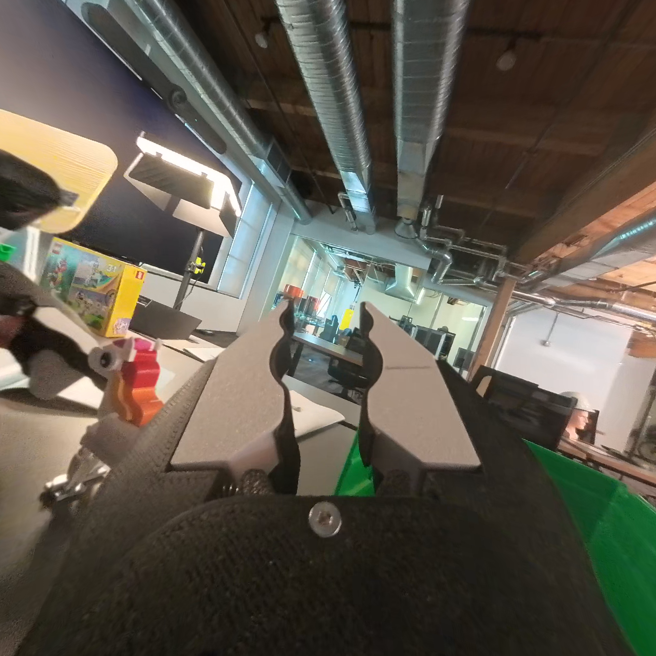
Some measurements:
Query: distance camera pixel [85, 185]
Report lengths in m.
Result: Roughly 0.599 m.
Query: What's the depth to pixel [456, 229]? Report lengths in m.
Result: Roughly 4.624 m.
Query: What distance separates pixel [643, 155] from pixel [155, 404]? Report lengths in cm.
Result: My estimate is 349.1 cm.
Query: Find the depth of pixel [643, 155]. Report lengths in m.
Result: Approximately 2.126 m.
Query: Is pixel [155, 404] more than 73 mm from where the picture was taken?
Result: yes
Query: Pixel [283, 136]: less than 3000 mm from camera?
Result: no
